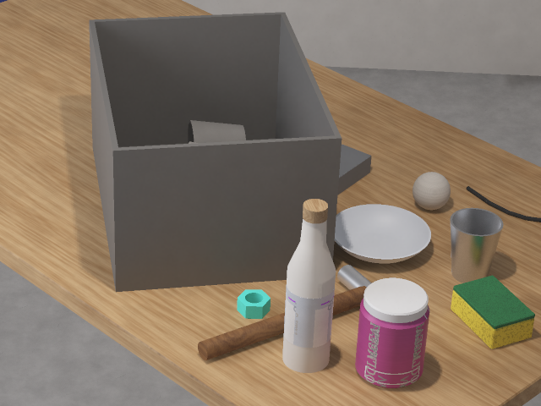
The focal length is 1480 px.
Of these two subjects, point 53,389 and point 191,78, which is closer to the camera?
point 191,78

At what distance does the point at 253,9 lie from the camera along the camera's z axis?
14.793 feet

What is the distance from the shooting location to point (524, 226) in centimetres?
219.1

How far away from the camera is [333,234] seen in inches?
79.64

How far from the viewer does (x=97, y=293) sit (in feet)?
6.57

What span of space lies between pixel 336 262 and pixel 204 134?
309mm

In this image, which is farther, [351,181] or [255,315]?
[351,181]

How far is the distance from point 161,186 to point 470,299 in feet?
1.42

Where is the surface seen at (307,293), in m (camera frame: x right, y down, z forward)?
(0.045, 0.111, 1.810)

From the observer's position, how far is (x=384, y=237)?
2.14m

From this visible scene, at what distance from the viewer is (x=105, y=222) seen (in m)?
2.14

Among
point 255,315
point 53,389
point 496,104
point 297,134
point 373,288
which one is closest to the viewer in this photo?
point 373,288

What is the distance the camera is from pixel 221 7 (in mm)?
4507

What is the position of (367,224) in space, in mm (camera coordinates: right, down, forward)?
(141, 31, 2161)

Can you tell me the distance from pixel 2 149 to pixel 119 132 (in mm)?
185

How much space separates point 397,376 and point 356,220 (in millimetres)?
375

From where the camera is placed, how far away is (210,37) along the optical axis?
7.447 ft
